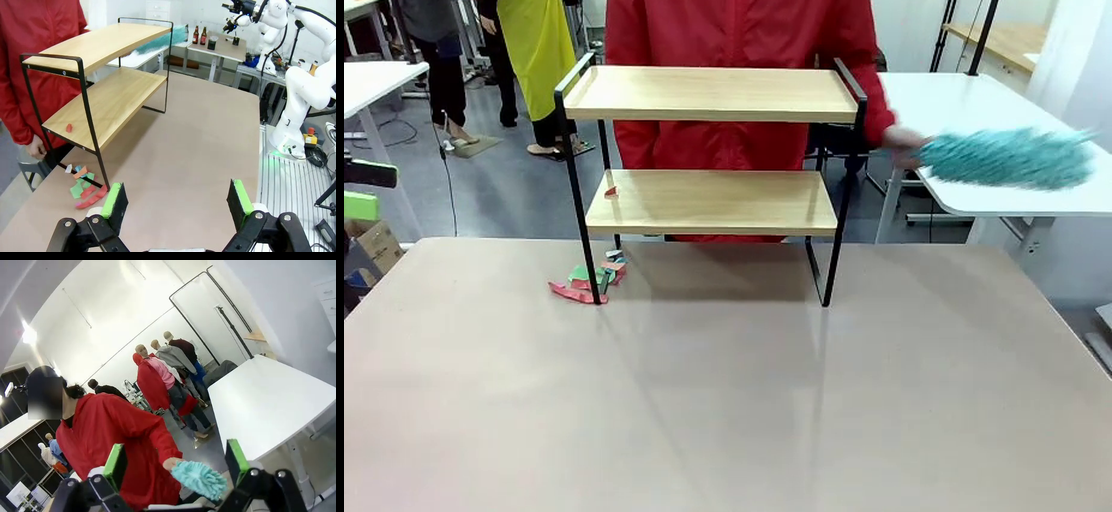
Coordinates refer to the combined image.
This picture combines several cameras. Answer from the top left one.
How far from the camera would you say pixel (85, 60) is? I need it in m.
Approx. 0.291 m.
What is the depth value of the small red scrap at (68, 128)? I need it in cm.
Approx. 42.0 cm.
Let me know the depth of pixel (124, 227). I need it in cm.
Approx. 40.9 cm.
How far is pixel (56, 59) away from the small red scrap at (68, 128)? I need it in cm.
Approx. 18.2 cm.
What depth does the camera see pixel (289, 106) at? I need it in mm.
Approx. 744 mm.
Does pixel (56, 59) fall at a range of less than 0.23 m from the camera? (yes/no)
No.
